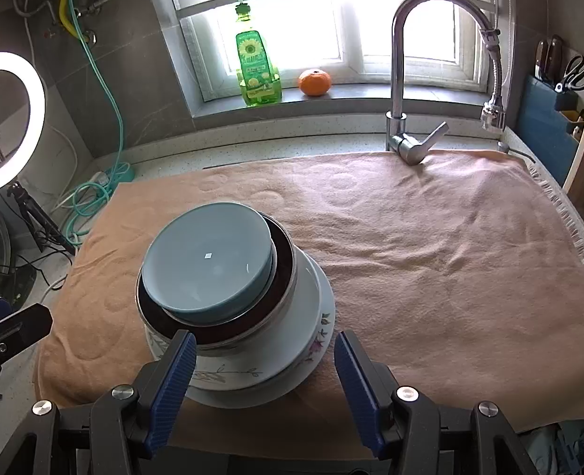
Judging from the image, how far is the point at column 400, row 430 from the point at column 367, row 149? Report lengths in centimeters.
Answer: ~59.8 cm
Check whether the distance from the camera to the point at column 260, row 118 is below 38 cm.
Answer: No.
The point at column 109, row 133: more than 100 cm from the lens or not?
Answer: No.
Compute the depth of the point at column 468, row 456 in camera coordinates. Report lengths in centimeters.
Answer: Approximately 5.3 cm.
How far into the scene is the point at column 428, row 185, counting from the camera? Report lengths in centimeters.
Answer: The point at column 428, row 185 sits about 42.8 cm away.
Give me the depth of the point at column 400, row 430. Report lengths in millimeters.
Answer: Somewhere near 64 mm.
